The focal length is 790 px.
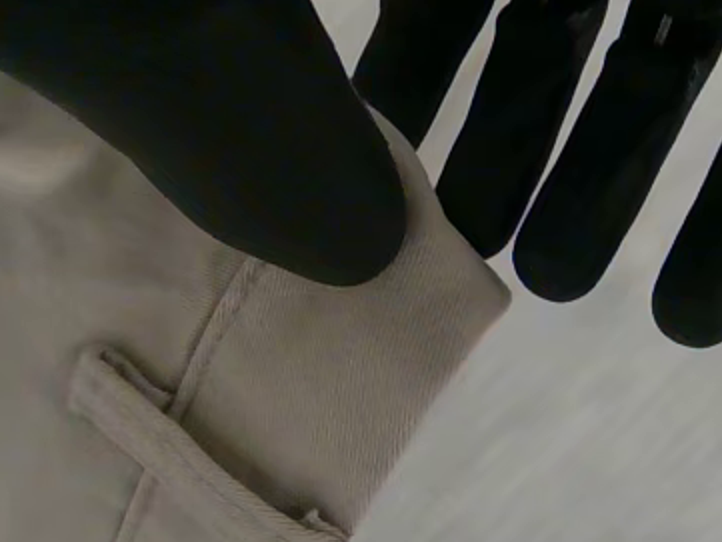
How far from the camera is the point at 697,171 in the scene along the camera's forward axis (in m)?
0.522

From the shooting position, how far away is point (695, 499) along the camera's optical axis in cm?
47.4

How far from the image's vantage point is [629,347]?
0.508 metres

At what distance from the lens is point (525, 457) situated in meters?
0.509

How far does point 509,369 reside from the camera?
0.525 m

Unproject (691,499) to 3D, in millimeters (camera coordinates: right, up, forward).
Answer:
(211, -146, 475)

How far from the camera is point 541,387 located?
51.7 cm

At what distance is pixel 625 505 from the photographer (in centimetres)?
48.5

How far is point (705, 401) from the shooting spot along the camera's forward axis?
1.596ft

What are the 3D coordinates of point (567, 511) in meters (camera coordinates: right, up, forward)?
(0.134, -0.157, 0.494)

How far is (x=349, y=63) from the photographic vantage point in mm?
608
